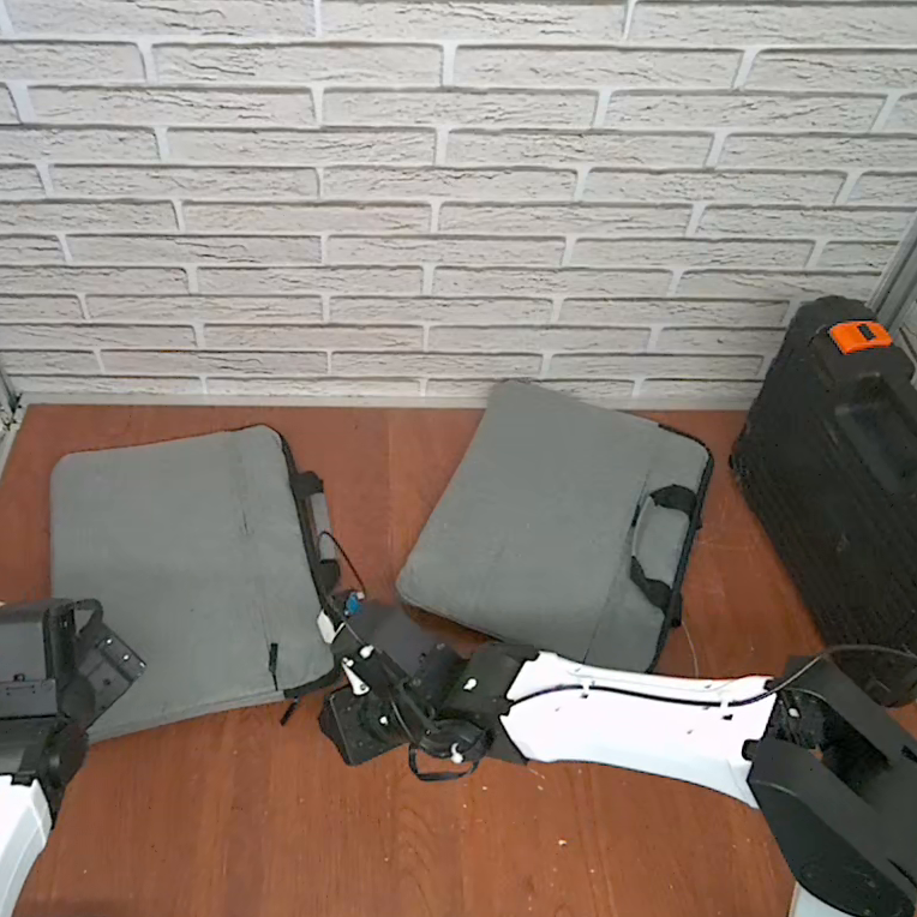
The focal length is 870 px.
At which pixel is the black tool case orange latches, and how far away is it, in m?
(889, 533), 0.855 m
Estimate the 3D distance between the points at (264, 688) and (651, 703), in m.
0.487
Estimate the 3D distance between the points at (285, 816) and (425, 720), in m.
0.300
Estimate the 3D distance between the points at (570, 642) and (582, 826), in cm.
18.8
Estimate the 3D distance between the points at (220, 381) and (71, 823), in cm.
62.7
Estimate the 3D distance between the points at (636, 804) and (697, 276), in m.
0.657
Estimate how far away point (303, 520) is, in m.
1.070
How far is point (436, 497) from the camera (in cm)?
109.4
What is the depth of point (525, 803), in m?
0.883
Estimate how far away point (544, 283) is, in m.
1.126
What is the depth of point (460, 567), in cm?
101.8
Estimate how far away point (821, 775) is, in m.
0.471
